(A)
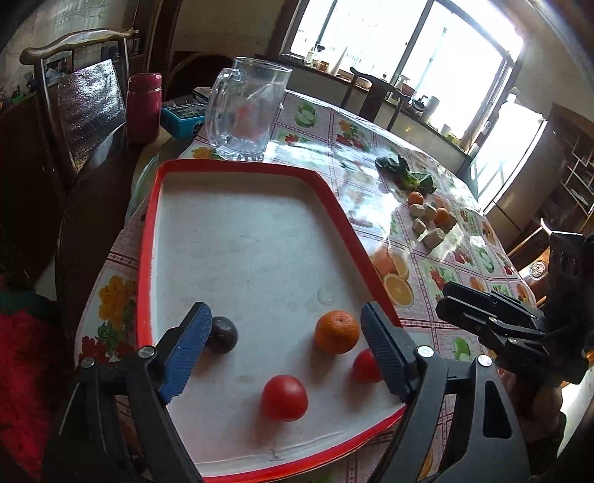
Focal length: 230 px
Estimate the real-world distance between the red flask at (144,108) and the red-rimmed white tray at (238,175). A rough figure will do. 237mm
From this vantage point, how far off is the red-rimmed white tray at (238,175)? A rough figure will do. 272mm
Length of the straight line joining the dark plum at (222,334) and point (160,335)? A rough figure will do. 50mm
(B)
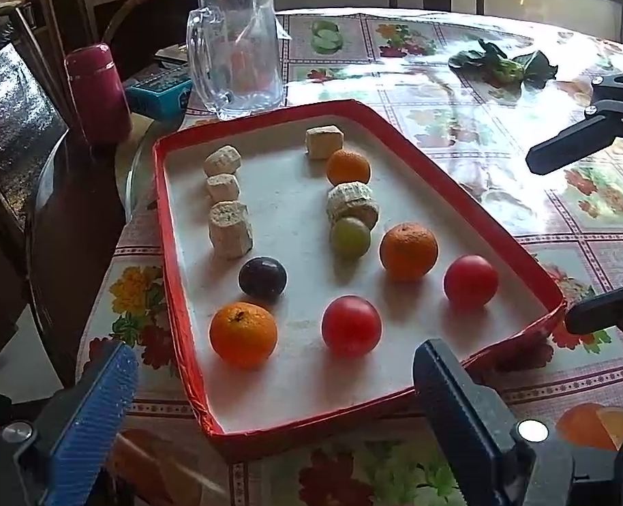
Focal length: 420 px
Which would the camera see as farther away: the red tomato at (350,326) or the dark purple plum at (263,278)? The dark purple plum
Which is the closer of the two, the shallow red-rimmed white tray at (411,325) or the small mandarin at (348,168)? The shallow red-rimmed white tray
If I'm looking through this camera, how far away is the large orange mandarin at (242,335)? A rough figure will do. 203mm
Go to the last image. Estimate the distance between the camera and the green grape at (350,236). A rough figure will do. 267mm
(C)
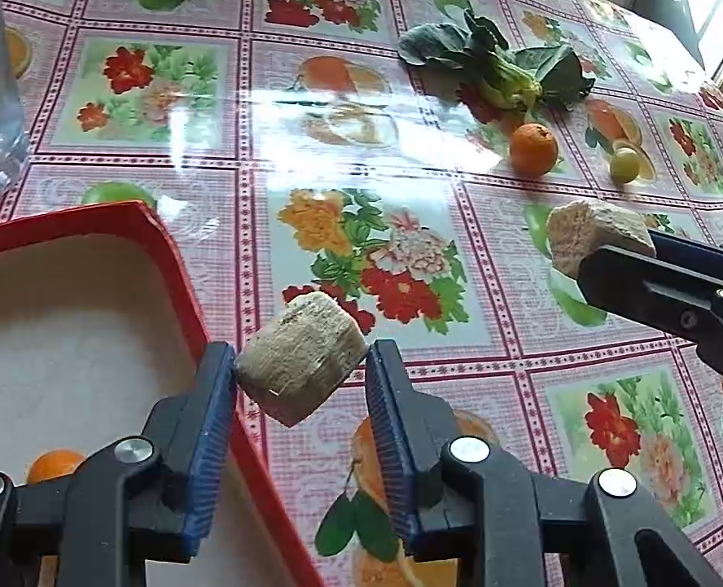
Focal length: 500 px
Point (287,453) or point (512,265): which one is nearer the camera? Point (287,453)
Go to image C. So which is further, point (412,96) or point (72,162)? Point (412,96)
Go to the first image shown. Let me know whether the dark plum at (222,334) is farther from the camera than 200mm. No
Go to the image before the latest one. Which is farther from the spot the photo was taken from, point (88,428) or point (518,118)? Point (518,118)
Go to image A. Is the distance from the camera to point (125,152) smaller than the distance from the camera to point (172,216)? No
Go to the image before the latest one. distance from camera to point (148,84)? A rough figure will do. 480mm
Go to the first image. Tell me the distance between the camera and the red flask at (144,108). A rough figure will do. 287mm
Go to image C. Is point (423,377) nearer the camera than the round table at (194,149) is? Yes
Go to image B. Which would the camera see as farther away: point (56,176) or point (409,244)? Point (56,176)
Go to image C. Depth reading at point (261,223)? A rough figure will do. 239mm
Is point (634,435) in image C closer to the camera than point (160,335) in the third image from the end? No
